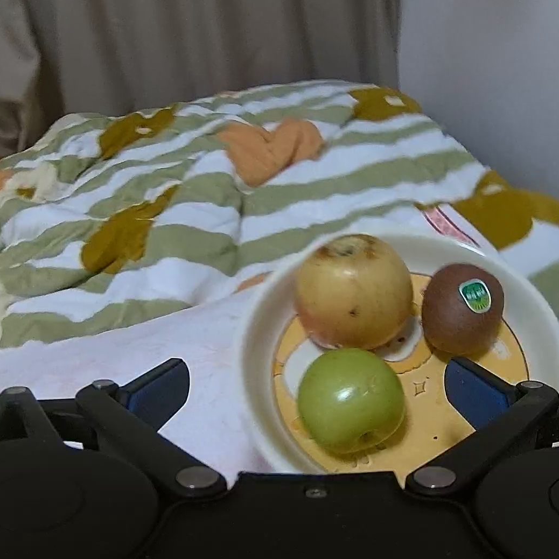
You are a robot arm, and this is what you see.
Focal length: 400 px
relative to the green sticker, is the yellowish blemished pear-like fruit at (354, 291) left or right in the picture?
left
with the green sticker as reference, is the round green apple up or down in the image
down
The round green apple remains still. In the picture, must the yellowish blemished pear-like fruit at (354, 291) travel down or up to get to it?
down
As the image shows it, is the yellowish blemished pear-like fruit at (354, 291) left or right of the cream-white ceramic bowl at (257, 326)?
right
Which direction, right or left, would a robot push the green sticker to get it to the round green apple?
left
